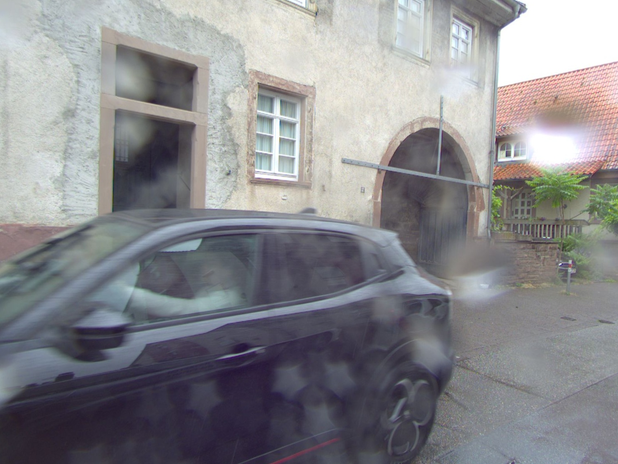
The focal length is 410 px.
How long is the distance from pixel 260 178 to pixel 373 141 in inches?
112

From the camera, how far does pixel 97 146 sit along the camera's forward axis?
17.0ft

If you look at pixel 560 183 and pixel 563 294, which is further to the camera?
pixel 560 183

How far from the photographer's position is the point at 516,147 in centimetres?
2091

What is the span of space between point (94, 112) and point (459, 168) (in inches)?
362

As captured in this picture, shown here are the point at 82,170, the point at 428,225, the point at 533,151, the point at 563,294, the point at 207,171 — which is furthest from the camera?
the point at 533,151

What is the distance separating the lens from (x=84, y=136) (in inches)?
200

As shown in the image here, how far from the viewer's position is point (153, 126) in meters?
7.41

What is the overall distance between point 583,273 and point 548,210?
488 centimetres

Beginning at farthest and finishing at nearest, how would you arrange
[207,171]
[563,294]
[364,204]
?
[563,294]
[364,204]
[207,171]

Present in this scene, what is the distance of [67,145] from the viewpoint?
16.4ft

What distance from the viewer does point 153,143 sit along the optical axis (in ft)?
24.3

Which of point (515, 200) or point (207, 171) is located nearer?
point (207, 171)

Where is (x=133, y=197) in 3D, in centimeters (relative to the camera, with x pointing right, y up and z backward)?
(-314, 58, -727)

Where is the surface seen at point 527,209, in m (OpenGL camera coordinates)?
(10.52, 1.07, -20.18)

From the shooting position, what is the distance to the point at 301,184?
7323 mm

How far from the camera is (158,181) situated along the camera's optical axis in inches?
296

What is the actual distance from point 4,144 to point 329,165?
16.1 ft

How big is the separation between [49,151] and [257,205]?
2981 millimetres

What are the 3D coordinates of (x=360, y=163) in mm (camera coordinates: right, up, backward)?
(1021, 1306, -8160)

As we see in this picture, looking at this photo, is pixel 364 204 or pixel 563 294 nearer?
pixel 364 204

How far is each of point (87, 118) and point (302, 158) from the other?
3.49 m

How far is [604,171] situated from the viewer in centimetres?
1763
